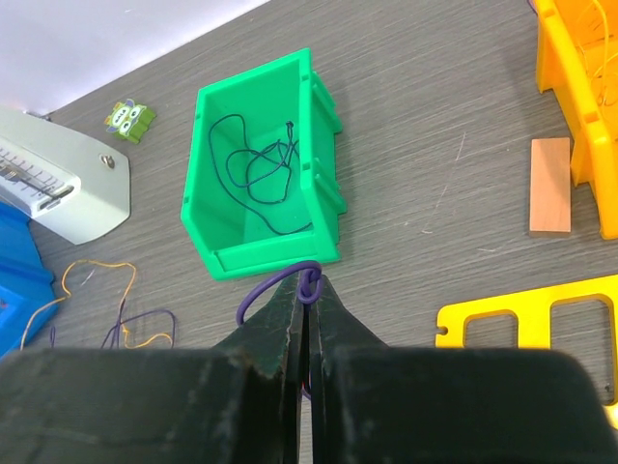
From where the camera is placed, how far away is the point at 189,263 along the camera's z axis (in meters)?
0.434

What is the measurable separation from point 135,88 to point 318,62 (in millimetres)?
302

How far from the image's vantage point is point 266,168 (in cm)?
43.4

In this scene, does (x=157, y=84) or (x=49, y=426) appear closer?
(x=49, y=426)

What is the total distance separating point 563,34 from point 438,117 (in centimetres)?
12.2

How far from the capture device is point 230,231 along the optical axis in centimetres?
39.3

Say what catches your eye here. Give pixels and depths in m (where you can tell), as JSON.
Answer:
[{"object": "dark purple cable", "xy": [283, 273]}, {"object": "green bin", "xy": [211, 208], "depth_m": 0.375}]

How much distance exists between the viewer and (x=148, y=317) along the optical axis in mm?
431

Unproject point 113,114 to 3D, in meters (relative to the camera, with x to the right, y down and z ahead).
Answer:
(-0.269, -0.162, 0.577)

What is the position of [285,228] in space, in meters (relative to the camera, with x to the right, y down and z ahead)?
(-0.022, -0.003, 0.396)

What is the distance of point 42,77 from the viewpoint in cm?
66.5

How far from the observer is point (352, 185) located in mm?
383

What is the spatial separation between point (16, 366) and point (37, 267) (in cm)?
56.6

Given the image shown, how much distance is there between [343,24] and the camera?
474 millimetres

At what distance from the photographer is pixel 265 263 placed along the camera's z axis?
1.150 feet

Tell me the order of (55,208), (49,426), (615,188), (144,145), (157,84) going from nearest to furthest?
(49,426)
(615,188)
(55,208)
(144,145)
(157,84)

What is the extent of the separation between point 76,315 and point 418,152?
0.415m

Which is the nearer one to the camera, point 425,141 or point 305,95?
point 305,95
